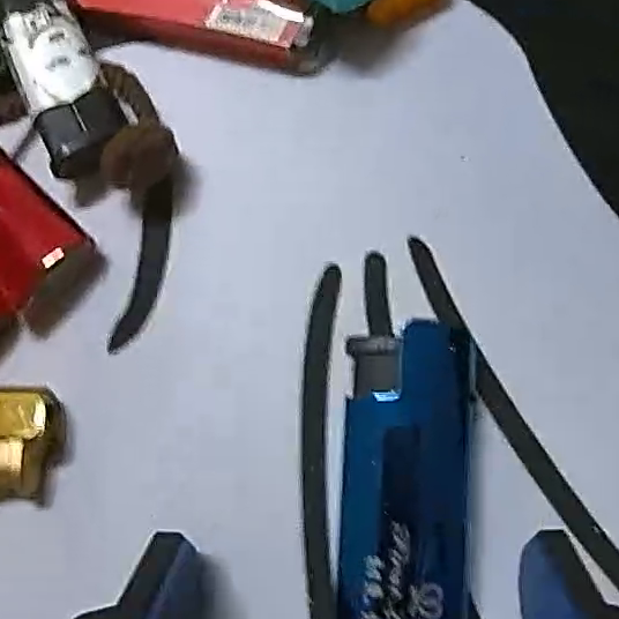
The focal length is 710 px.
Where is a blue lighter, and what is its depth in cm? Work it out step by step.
Pixel: (402, 564)
Edges: (338, 550), (465, 556)
Apparent size = sqrt((465 - 338)**2 + (556 - 550)**2) = 127 px
Real size ~ 2.0 cm
Depth = focal length * real size / apparent size = 710 * 2.0 / 127 = 11.2 cm
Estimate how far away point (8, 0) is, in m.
0.133
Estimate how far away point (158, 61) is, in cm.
14.3
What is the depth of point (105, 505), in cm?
11.9
